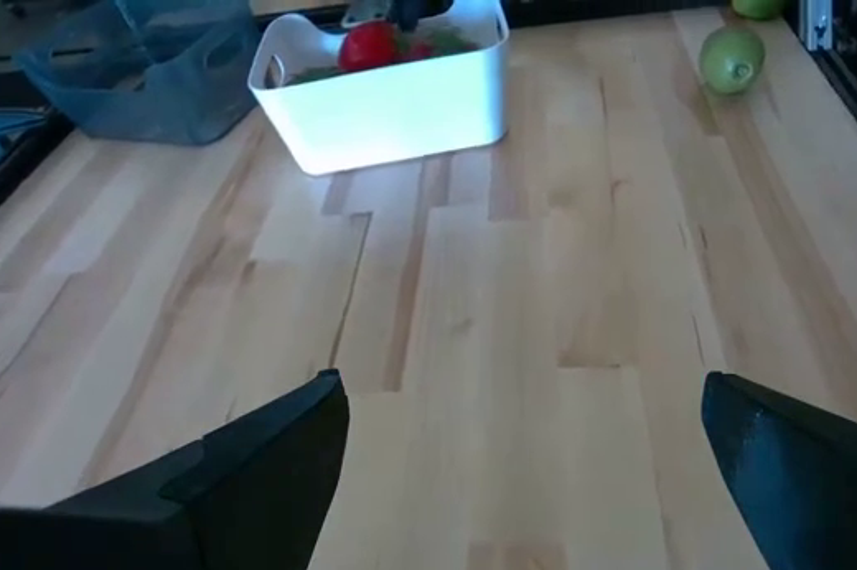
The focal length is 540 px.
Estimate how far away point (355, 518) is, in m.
0.26
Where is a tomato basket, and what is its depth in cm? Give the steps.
Position in the image: (412, 109)
Edges: (257, 98), (505, 77)
Size in pixels = √((505 − 257)² + (98 − 77)²) = 249 px
Physical size ≈ 18.1 cm
Distance = focal length × physical size ÷ size in pixels = 540 × 18.1 ÷ 249 = 39.3 cm
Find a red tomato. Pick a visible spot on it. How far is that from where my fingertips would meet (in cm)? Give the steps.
Where the fingertips would meet: at (530, 395), depth ≈ 11.0 cm
Red tomato: at (368, 48), depth ≈ 41.6 cm
Ahead = object depth − fingertip depth = 41.6 − 11.0 = 30.6 cm
Right of the fingertips ≈ -9.8 cm
Down from the fingertips ≈ -21.8 cm
Straight-line distance = √(ahead² + right² + down²) = √(30.6² + (-9.8)² + (-21.8)²) = 38.8 cm
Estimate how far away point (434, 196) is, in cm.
40.6
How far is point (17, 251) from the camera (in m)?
0.43
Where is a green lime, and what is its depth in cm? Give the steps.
Position in the image: (734, 50)
Edges: (701, 60), (763, 60)
Size in pixels = 763 − 701 = 62 px
Physical size ≈ 4.6 cm
Distance = focal length × physical size ÷ size in pixels = 540 × 4.6 ÷ 62 = 40.1 cm
